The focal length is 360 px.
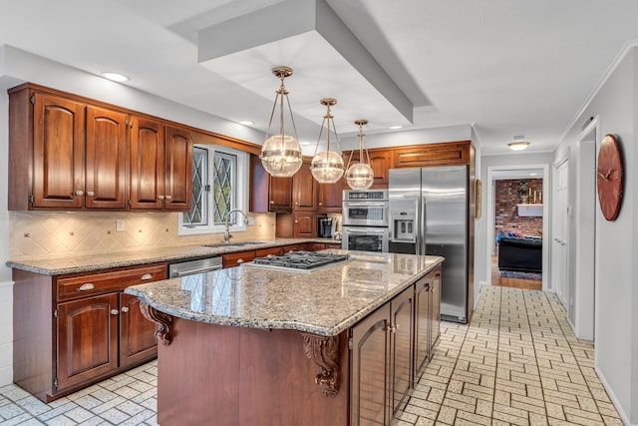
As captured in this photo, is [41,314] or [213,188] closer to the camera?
[41,314]

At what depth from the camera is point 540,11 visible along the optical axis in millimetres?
1938

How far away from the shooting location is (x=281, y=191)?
528 cm

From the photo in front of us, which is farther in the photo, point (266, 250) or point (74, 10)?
point (266, 250)

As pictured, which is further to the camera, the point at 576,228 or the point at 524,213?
the point at 524,213

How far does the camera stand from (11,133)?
2.68 meters

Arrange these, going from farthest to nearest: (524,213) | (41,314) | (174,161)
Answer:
(524,213) → (174,161) → (41,314)

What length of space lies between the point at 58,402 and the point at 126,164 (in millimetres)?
1869

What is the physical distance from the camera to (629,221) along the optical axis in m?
2.28

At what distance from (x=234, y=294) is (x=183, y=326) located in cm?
36

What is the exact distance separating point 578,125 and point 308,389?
13.9ft

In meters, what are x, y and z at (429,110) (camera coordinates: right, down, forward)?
(1.17, -1.09, 3.82)

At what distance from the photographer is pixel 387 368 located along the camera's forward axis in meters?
1.97

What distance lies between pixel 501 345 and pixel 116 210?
3.88 m

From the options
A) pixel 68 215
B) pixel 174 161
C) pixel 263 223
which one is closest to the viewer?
pixel 68 215

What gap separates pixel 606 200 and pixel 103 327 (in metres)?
3.85

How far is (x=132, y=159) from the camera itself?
322cm

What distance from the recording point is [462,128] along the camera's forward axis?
14.4 ft

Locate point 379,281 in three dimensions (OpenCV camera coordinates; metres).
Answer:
(0.36, 0.41, 2.14)

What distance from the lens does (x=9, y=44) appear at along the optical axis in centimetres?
242

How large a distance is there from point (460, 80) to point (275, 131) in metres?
2.69

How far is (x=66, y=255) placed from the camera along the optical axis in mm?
2979

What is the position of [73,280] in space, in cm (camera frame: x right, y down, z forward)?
(-169, 47, 247)
